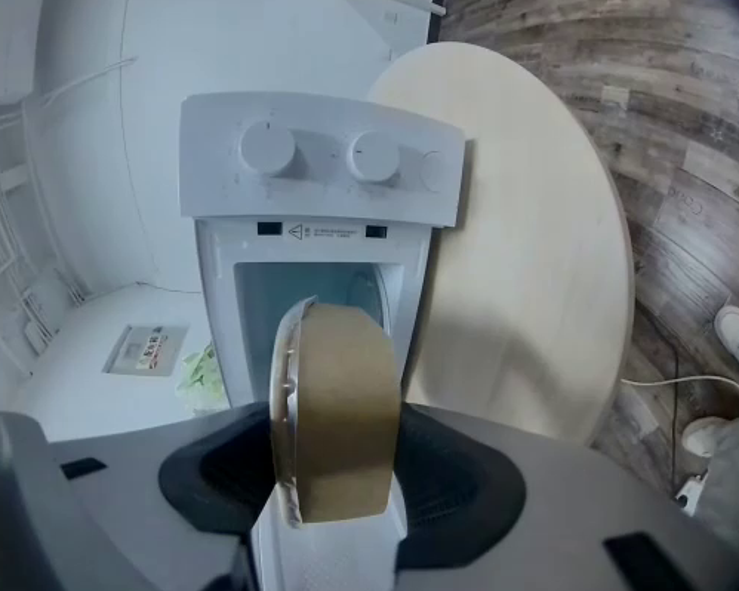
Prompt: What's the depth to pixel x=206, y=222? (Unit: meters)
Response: Roughly 0.161 meters.

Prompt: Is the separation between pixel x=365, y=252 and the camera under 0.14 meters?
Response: nope

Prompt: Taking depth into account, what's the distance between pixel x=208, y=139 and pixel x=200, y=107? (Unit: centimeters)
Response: Around 2.7 centimeters, point to point.

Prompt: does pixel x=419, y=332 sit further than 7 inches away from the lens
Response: yep

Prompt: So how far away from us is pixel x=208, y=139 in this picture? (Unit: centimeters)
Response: 11.3 centimeters, roughly.

